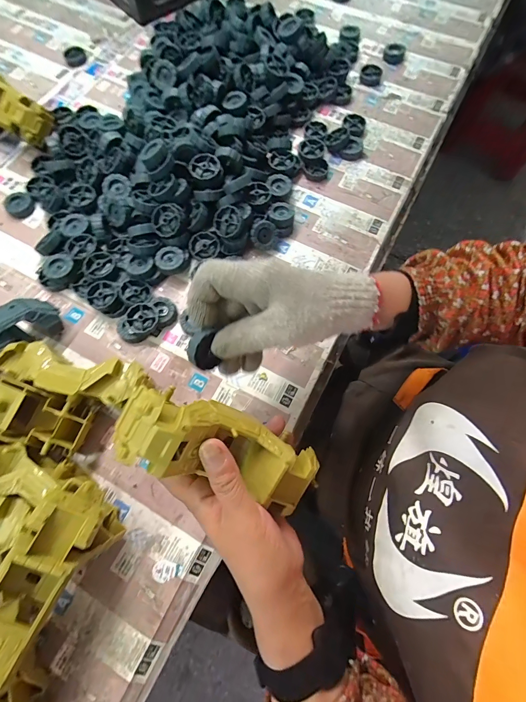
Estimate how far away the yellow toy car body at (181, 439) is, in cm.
25.1
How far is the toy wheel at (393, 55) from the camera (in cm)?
53.2
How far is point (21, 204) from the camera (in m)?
0.46
